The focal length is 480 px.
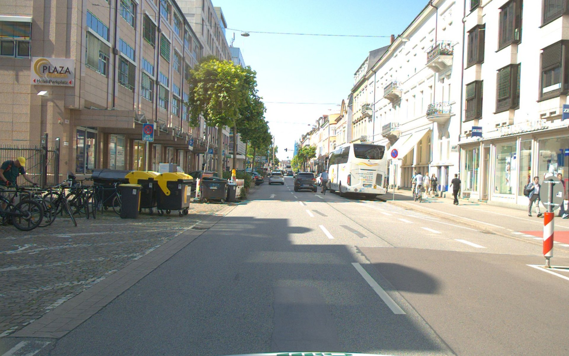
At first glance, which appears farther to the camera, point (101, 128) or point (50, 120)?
point (101, 128)

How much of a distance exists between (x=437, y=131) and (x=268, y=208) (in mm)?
21238

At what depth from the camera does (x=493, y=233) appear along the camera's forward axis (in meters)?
14.1

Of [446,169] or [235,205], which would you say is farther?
[446,169]

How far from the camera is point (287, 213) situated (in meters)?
18.3

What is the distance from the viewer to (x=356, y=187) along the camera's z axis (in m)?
30.4

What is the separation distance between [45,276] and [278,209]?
43.4ft

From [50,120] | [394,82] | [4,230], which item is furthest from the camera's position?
[394,82]

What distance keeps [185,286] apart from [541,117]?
2097 centimetres

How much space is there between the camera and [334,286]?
636 centimetres

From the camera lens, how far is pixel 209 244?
1015 cm

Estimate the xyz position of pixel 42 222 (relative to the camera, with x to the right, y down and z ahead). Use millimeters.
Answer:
(-5878, 1062, 11383)

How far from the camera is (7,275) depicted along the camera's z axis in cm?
701

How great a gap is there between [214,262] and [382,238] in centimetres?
464

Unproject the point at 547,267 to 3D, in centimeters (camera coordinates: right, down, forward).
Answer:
(452, 154, 839)

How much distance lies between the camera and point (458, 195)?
89.5ft

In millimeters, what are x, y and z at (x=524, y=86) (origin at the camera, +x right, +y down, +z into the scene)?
(11843, -4251, 24086)

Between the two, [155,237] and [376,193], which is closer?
[155,237]

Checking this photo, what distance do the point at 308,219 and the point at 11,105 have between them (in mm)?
18898

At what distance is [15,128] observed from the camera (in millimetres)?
25516

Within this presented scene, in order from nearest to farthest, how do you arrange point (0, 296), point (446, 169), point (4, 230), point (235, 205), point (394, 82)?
point (0, 296)
point (4, 230)
point (235, 205)
point (446, 169)
point (394, 82)

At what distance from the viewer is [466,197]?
1203 inches

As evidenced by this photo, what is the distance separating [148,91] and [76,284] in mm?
35392
